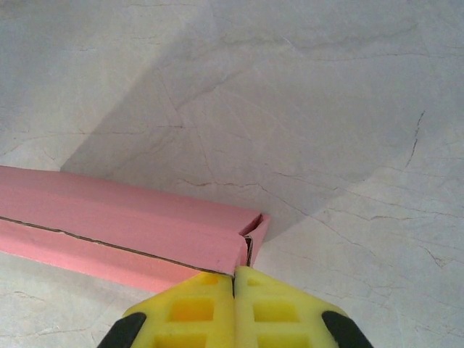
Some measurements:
the pink paper box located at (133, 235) left/right of gripper: left
the pink paper box offset from the fingertips along pointing direction (centimetres): 1.8
